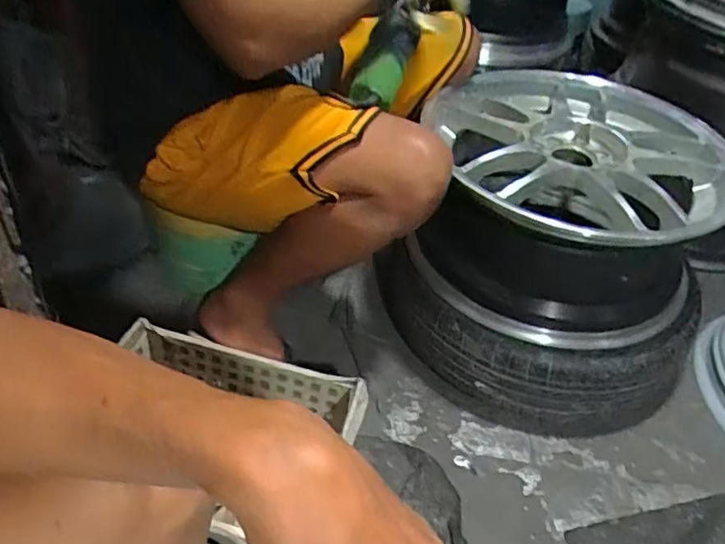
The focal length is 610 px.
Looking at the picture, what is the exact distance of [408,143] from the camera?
72.9 cm

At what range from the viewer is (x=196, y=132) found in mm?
824

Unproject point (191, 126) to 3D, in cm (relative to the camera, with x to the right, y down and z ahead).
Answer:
(-23.1, -19.7, 83.2)

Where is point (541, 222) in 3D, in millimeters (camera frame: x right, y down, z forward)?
(221, -61, 757)

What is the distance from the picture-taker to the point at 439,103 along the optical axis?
0.99m

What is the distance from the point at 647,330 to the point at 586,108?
0.38 metres

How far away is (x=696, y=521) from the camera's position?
2.746 feet

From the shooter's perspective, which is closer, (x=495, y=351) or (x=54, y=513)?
(x=54, y=513)

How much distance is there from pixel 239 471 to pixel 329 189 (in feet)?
1.82

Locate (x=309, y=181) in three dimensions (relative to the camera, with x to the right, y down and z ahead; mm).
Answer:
(-65, -111, 756)

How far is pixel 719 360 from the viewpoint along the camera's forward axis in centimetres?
101.9

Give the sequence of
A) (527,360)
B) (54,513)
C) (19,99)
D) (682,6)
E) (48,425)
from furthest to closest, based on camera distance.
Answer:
1. (682,6)
2. (19,99)
3. (527,360)
4. (54,513)
5. (48,425)

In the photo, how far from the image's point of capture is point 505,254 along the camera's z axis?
0.85m

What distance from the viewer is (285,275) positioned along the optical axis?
103.0cm

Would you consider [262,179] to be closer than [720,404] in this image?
Yes

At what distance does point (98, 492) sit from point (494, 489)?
0.66m

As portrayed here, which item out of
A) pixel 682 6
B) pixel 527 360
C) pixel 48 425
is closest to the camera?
pixel 48 425

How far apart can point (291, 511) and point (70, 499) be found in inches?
5.93

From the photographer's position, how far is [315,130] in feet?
2.58

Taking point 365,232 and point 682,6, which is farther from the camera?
point 682,6

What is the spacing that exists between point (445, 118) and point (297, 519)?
80.9cm

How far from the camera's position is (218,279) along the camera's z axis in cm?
109.8

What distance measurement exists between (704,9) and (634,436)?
0.77m
